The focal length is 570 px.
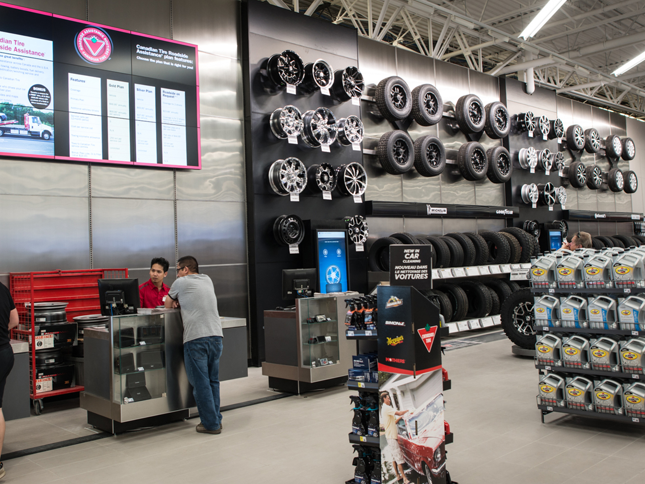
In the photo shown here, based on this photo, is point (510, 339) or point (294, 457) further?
point (510, 339)

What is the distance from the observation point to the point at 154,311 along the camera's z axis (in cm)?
512

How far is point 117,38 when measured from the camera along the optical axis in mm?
6728

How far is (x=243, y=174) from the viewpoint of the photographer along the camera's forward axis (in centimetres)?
791

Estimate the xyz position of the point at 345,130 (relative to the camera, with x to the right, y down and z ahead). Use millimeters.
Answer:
(352, -1742, 8873)

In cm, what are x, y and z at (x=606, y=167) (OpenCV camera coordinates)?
(778, -206, 1593)

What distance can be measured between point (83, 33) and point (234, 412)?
4553 millimetres

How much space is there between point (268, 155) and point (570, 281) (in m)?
4.56

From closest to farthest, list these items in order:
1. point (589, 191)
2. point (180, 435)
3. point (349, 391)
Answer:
point (180, 435)
point (349, 391)
point (589, 191)

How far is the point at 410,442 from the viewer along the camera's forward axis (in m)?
3.30

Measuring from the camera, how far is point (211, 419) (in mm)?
4856

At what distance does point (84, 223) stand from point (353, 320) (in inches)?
160

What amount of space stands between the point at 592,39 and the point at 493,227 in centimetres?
593

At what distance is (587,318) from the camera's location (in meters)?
4.67

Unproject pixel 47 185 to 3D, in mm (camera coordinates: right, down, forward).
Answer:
(-3013, -619, 6149)

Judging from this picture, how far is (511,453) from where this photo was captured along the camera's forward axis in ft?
13.7

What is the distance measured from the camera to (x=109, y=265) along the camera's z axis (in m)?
6.60

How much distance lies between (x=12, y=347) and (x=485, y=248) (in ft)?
25.7

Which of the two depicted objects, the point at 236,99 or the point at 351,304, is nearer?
the point at 351,304

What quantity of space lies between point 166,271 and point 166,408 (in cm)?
176

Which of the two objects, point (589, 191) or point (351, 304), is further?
point (589, 191)

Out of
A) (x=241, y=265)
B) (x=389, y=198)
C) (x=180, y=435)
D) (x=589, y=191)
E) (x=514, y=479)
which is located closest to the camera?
(x=514, y=479)

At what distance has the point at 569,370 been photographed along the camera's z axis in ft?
15.5
